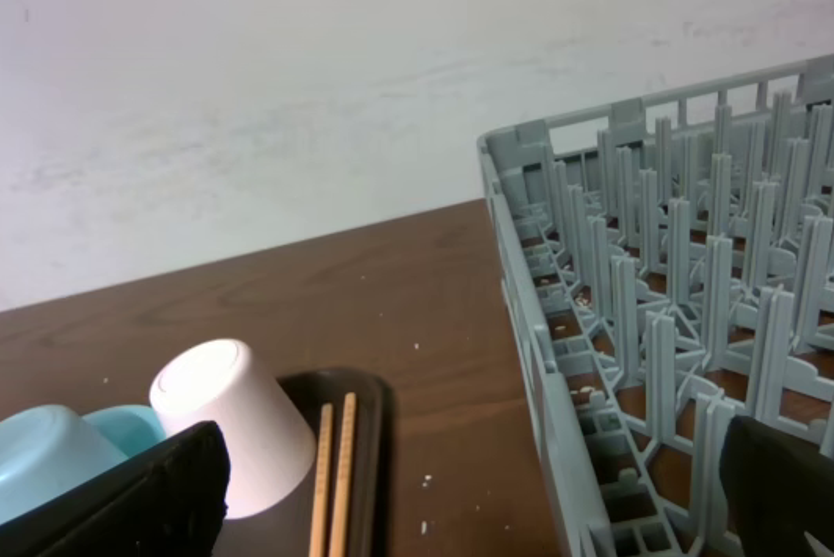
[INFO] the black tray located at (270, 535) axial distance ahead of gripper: 121 millimetres
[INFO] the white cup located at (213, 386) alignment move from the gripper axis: left 132 millimetres, down 92 millimetres
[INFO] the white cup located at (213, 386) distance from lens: 267 millimetres
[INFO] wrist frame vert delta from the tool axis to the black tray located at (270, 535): down 173 millimetres
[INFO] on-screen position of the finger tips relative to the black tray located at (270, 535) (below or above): above
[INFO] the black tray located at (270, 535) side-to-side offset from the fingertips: left 106 millimetres
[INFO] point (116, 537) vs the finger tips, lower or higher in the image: lower
